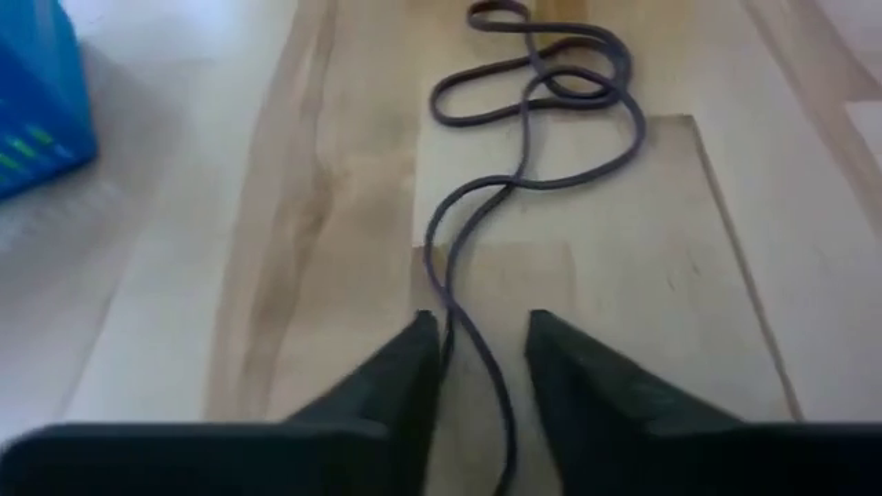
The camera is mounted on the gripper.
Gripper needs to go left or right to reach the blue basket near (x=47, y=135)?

left

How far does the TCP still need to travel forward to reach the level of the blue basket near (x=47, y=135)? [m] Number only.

0.045

